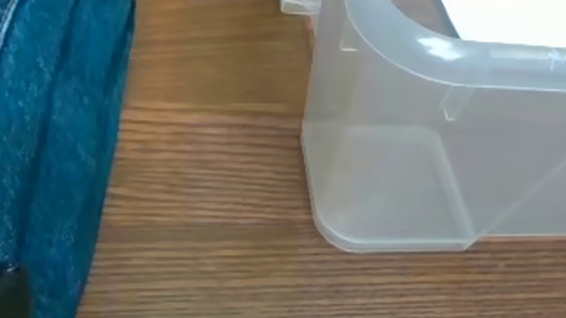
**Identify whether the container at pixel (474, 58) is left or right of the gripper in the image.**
right

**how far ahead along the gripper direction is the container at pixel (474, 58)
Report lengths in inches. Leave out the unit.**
3

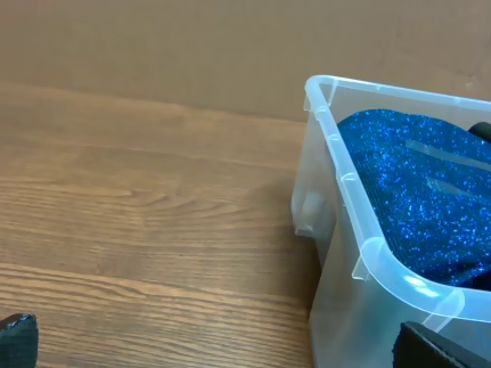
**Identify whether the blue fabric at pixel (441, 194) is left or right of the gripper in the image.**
right

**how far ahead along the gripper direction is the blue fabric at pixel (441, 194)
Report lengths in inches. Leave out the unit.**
5

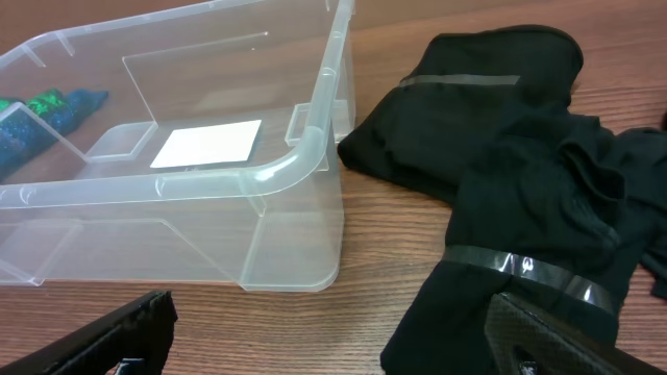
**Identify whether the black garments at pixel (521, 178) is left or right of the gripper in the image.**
right

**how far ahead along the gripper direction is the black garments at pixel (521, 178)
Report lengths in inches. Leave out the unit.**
5

